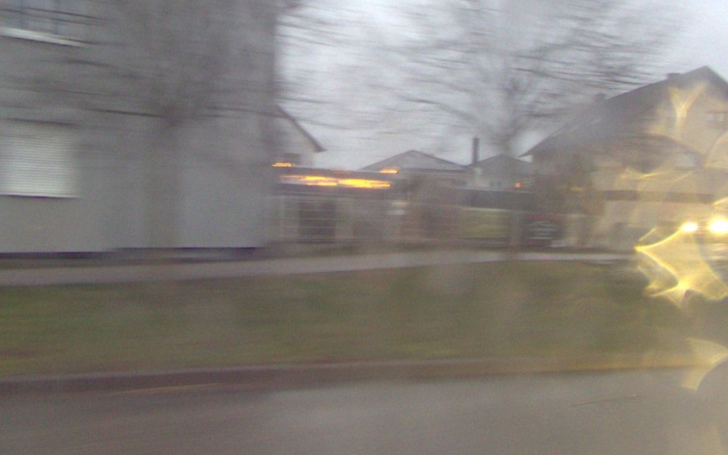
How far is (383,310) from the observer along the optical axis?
9.69 metres

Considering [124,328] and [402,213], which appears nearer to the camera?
[124,328]

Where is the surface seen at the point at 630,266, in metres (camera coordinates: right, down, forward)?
(5.59, 0.79, 16.76)

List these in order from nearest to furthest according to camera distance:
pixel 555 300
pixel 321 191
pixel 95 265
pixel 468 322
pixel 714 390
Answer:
pixel 714 390 < pixel 468 322 < pixel 555 300 < pixel 95 265 < pixel 321 191

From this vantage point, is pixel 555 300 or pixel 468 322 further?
pixel 555 300

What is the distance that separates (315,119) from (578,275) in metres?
6.50

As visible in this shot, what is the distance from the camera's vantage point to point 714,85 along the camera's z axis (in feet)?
179

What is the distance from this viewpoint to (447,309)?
10095 mm

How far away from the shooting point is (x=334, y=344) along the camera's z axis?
7884mm

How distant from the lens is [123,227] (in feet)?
52.4

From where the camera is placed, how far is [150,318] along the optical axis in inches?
327

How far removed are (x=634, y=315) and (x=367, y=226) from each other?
9389mm

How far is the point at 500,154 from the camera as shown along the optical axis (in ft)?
46.9

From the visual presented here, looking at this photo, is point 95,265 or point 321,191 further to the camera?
point 321,191

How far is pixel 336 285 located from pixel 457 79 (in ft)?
15.9

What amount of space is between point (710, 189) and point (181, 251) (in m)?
47.4

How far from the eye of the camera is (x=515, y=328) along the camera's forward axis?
9330 mm

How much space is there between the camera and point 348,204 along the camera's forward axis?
1900cm

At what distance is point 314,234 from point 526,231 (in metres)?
7.41

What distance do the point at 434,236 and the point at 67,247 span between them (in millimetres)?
10024

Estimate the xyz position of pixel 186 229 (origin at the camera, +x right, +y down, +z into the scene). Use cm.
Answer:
(-414, 5, 1697)

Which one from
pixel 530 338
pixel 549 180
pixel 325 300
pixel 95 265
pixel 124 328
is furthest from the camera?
pixel 549 180

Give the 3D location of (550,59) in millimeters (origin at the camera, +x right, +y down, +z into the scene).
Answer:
(3025, -2661, 12757)
